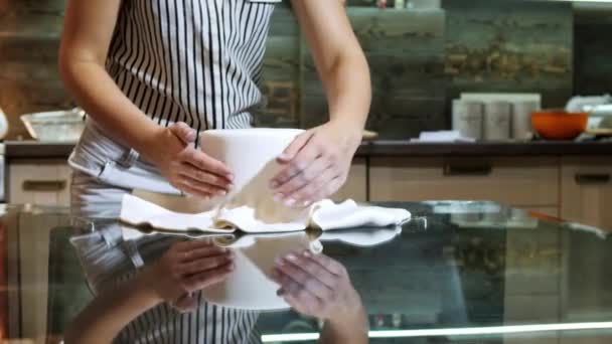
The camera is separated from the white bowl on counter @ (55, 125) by 13.9 feet.
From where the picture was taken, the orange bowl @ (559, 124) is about 14.9 feet away.
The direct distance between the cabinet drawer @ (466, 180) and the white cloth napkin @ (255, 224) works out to 7.0 feet.
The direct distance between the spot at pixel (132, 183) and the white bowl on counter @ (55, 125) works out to 5.3 feet.
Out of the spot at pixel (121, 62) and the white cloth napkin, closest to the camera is the white cloth napkin.
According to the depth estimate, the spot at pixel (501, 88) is 16.6 feet from the camera.
